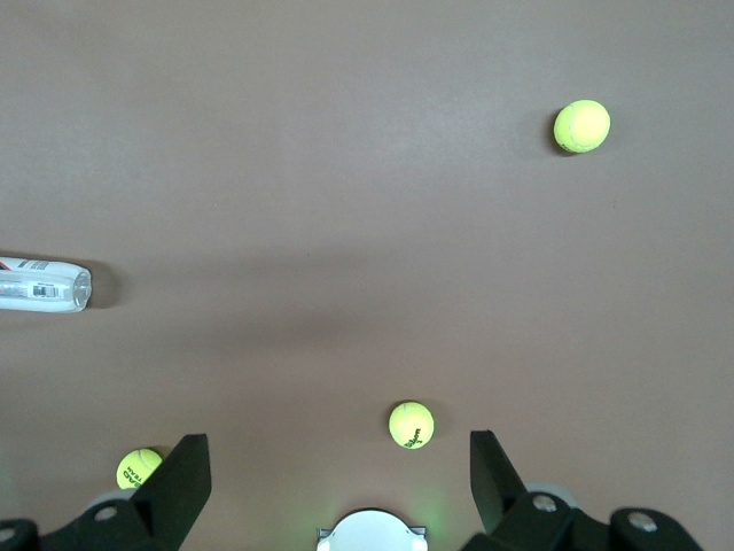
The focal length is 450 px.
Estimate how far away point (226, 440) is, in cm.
73.3
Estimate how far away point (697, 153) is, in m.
0.611
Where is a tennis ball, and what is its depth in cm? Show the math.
Position in the image: (582, 121)
Opposite edges: (582, 100), (582, 152)
Size in the image = 152 − 100 = 52 px
True size ≈ 6.4 cm
Distance from the camera = focal length × true size ÷ size in the image = 450 × 6.4 ÷ 52 = 55.4 cm
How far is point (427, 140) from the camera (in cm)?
62.0
